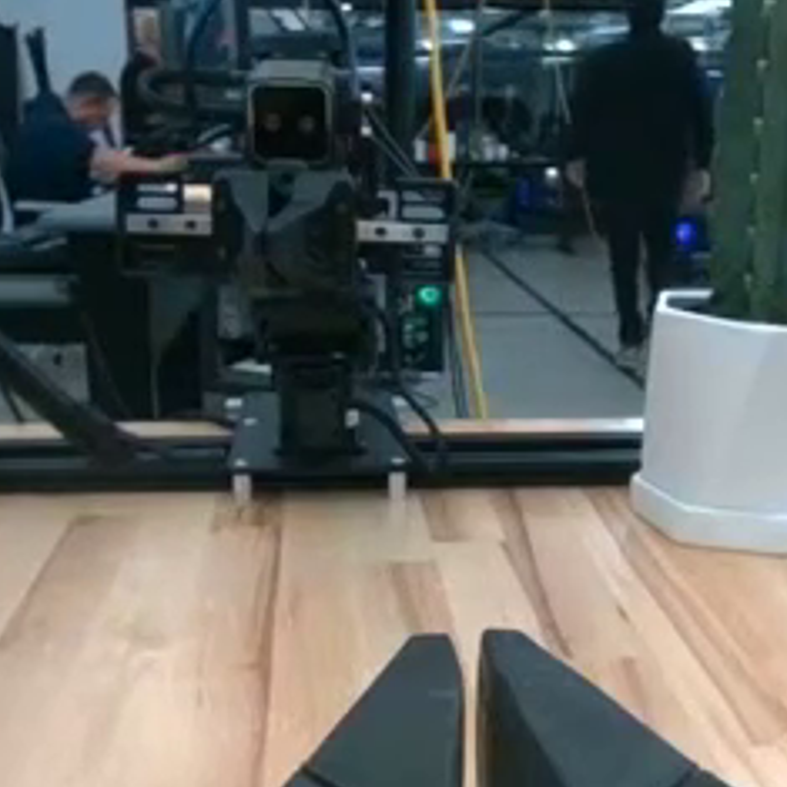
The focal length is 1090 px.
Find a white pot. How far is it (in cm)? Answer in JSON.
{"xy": [751, 396], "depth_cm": 62.3}
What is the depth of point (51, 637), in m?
0.548
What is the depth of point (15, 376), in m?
0.738
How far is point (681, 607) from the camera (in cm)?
58.3
